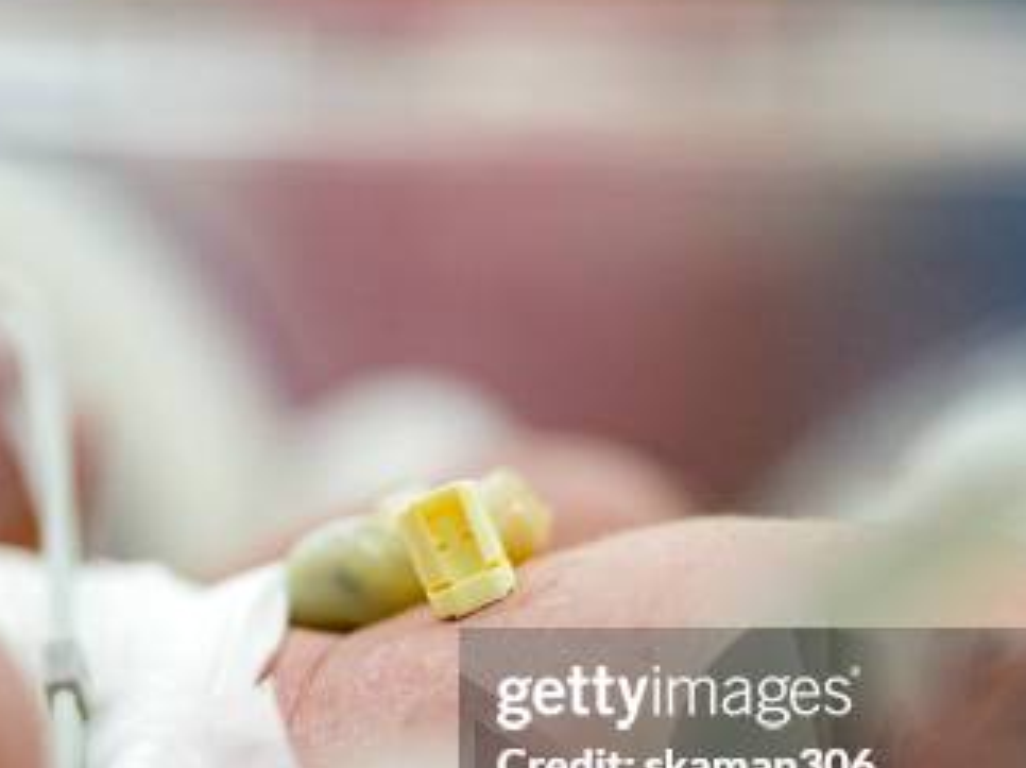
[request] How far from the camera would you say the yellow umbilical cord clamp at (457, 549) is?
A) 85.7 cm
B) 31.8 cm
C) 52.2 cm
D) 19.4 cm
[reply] C) 52.2 cm
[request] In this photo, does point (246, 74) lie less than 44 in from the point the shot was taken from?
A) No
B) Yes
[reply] B) Yes
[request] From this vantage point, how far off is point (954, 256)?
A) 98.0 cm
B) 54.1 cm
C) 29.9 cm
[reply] B) 54.1 cm
